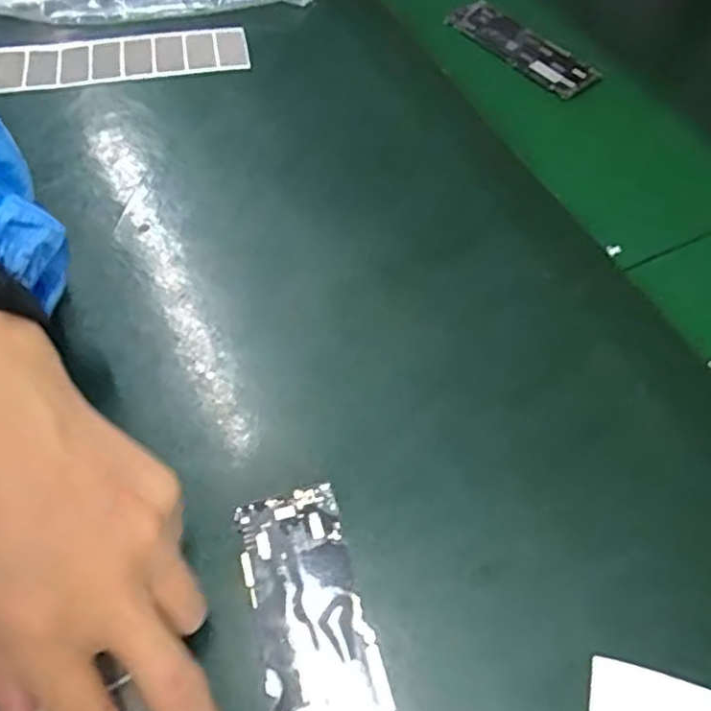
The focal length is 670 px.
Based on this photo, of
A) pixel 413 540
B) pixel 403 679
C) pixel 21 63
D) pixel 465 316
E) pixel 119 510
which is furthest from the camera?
pixel 21 63

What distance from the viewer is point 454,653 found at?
26.9cm

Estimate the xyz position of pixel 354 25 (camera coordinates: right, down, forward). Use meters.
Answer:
(-0.001, -0.245, 0.485)

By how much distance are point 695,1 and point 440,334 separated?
15.48 inches

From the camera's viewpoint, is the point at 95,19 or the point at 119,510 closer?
the point at 119,510

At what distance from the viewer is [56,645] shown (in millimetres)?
204

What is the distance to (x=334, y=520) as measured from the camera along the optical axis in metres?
0.294

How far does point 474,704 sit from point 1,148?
0.316m

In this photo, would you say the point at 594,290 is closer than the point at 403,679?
No

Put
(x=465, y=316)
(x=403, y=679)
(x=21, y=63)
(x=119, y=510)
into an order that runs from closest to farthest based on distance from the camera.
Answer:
(x=119, y=510) → (x=403, y=679) → (x=465, y=316) → (x=21, y=63)

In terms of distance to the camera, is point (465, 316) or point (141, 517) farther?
point (465, 316)

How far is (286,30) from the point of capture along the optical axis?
484 millimetres

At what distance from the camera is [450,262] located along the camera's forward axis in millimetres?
380

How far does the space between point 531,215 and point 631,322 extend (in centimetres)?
9.2

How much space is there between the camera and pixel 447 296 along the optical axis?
0.367 m

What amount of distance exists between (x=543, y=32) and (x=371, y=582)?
1.412ft

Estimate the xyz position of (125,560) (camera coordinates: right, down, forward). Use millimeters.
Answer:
(-74, 66, 217)

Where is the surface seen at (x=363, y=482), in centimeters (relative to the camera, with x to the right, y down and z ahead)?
(0.4, 5.7, 30.7)

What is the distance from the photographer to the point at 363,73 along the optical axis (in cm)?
46.9

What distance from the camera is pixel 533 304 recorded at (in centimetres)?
36.0

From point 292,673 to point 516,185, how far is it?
0.982 ft

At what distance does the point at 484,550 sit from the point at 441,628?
0.120ft

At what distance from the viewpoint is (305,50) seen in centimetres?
47.5
